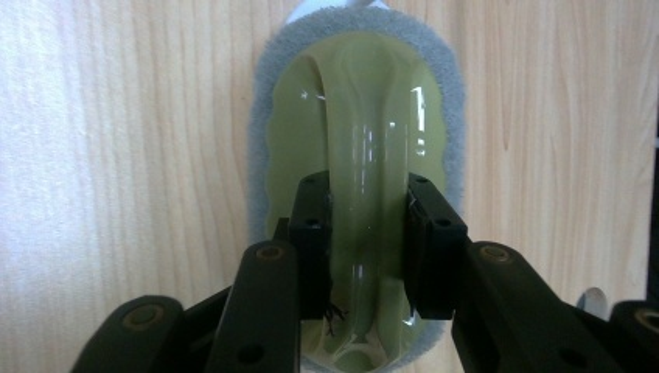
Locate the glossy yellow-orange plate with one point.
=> not in frame
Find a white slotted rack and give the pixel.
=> no white slotted rack in this image
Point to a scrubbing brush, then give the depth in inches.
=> <358, 140>, 3 inches
